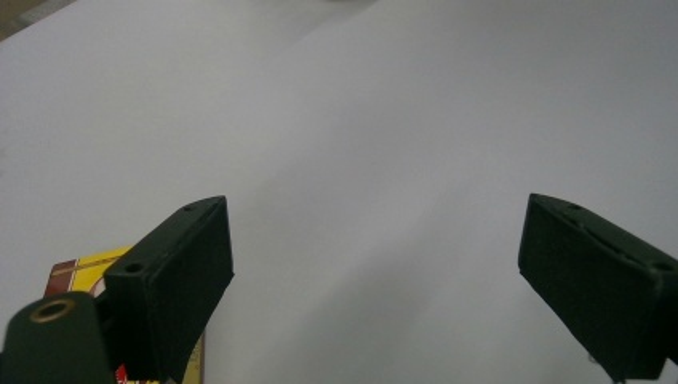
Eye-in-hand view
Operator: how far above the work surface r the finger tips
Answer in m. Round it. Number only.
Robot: 0.04
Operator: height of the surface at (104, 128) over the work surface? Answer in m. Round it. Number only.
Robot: 0.00
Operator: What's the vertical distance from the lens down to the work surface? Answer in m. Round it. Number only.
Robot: 0.14
